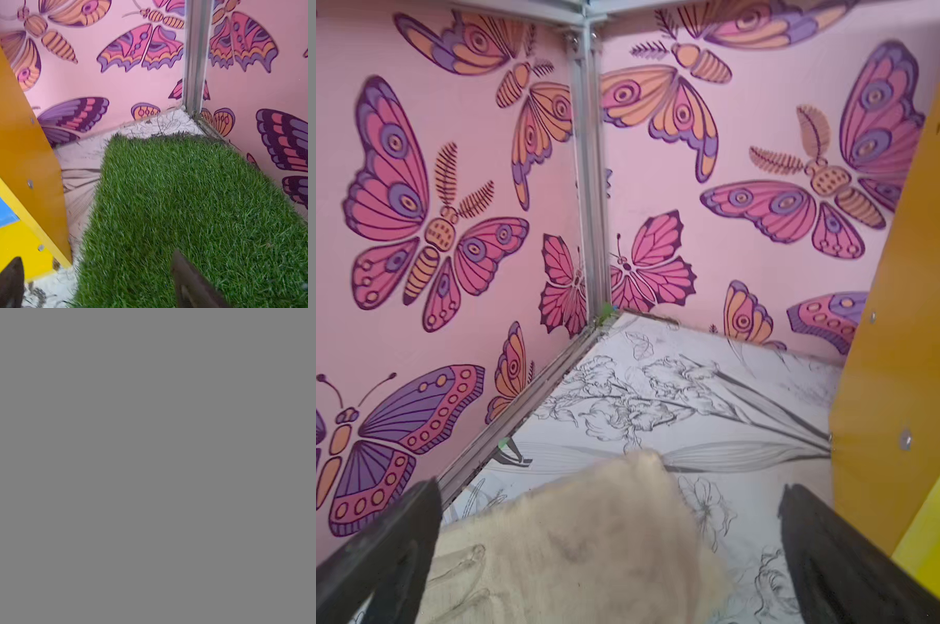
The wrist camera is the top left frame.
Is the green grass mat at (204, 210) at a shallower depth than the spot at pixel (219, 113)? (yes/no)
Yes.

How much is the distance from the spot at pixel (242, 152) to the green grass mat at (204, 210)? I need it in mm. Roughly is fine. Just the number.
200

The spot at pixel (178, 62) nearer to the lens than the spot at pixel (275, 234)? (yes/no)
No.

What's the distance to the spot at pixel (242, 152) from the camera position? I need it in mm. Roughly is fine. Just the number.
459

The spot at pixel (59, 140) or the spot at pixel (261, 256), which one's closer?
spot at pixel (261, 256)

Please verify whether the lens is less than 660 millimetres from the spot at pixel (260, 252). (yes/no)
Yes.

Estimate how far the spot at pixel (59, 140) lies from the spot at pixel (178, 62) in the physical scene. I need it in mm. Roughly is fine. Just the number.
328

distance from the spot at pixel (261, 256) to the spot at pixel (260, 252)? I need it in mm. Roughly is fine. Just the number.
4

